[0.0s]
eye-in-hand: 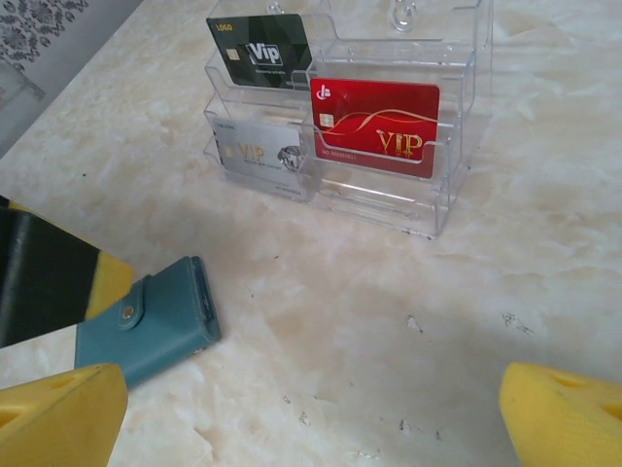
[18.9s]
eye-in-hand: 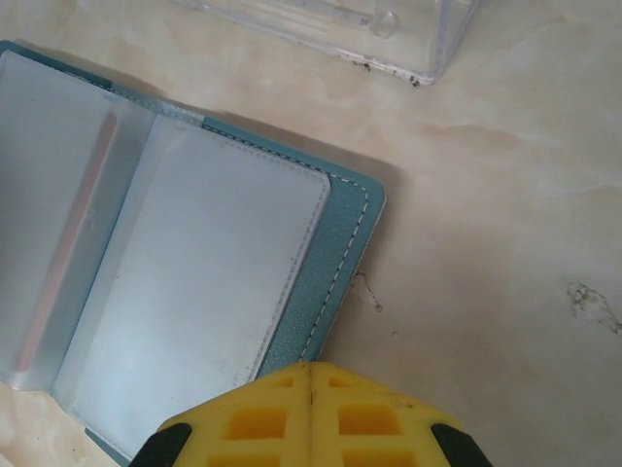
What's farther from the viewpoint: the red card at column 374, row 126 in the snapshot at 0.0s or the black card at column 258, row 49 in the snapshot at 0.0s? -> The black card.
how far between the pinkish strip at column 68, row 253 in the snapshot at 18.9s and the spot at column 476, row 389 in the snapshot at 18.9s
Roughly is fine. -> Approx. 117 mm.
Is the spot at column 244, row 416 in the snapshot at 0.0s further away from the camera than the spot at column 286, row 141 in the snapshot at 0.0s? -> No.
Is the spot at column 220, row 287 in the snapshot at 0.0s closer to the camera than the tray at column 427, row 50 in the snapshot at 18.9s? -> No.
